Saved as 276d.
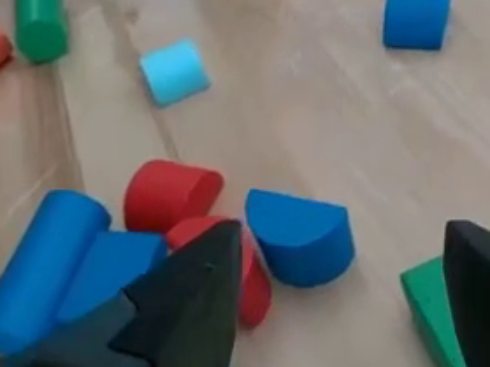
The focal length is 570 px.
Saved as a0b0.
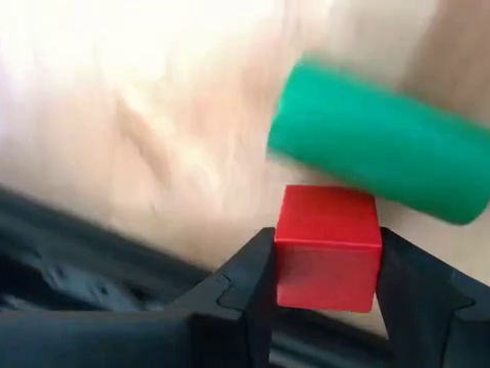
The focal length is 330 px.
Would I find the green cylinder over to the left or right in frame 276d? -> left
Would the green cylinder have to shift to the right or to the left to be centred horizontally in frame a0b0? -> left
